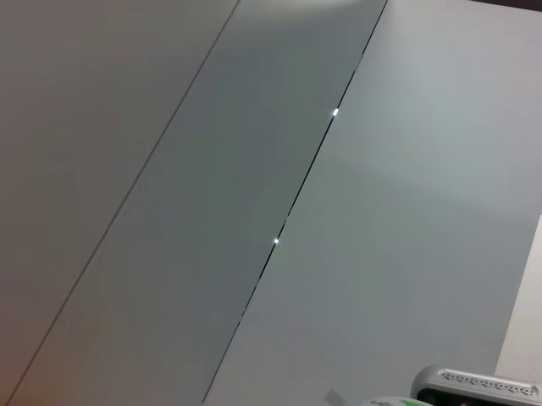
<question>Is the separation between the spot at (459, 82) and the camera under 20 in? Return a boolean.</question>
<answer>False</answer>
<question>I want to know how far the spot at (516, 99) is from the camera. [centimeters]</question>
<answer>96.3 cm.</answer>
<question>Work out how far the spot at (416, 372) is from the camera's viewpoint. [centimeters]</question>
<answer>It's roughly 79.8 cm from the lens.</answer>
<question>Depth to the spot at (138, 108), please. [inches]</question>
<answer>I'd say 22.0 in.</answer>
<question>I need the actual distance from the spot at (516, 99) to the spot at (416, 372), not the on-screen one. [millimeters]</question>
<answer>Straight line: 535 mm.</answer>
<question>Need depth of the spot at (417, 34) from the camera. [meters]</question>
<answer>The spot at (417, 34) sits about 1.085 m away.</answer>
